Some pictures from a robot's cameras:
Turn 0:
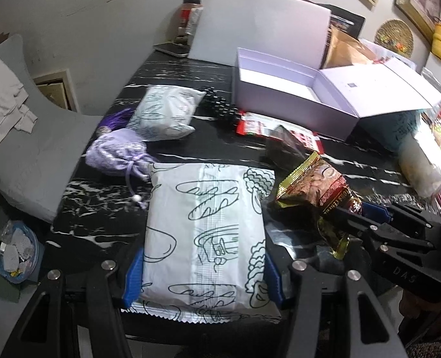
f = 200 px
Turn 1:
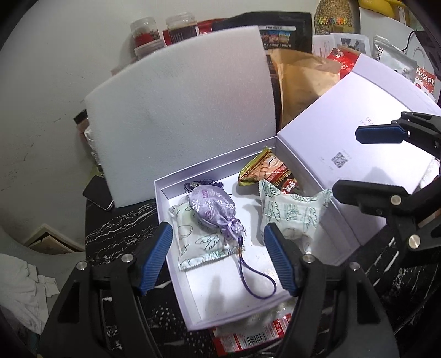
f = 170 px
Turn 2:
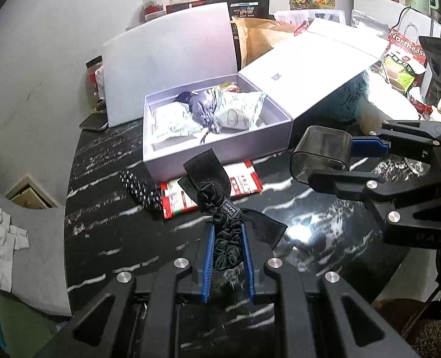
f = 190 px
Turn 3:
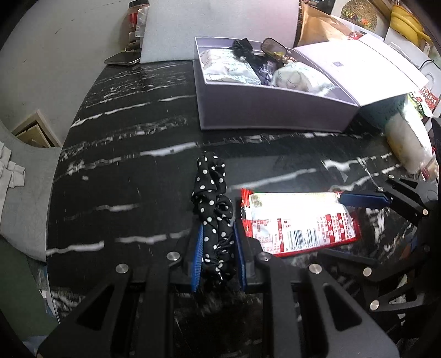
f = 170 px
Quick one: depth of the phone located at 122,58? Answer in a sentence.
That's 11.8 in.

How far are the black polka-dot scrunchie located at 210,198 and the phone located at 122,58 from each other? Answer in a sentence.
I get 17.2 in.

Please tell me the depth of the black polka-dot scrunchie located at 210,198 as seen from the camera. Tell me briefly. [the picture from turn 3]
About 4.5 in from the camera.

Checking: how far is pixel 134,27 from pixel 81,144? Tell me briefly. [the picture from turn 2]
Looks like 13.5 in.

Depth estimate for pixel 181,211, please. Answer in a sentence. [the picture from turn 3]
The camera is 5.3 in from pixel 181,211.

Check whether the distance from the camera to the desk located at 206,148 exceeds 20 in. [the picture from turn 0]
No

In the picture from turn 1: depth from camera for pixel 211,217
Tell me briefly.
Looks like 7.3 in.

